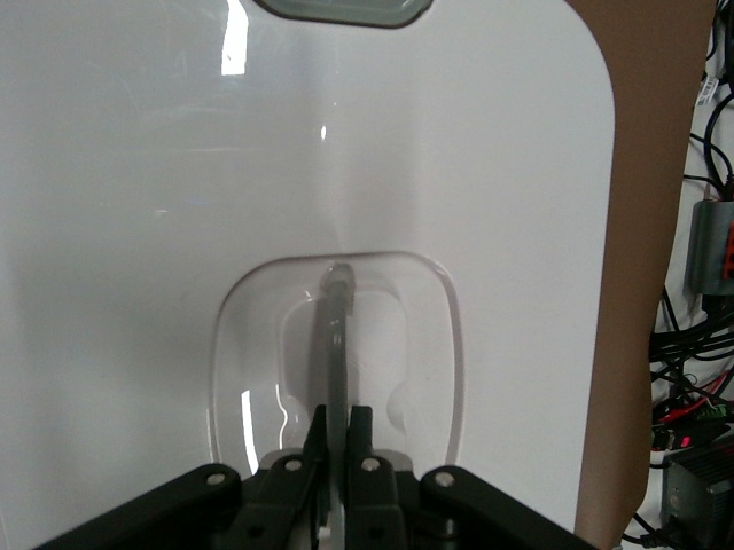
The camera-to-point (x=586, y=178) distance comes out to 0.17 m.
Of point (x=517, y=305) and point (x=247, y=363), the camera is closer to point (x=247, y=363).
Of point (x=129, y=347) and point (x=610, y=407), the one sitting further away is point (x=610, y=407).
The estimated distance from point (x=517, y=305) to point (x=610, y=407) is 0.36 m.
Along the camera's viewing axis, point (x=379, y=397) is 0.17 m out.
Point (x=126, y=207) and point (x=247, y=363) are 0.06 m apart.
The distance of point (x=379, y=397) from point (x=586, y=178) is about 0.12 m.
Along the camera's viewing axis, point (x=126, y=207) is 0.13 m out.
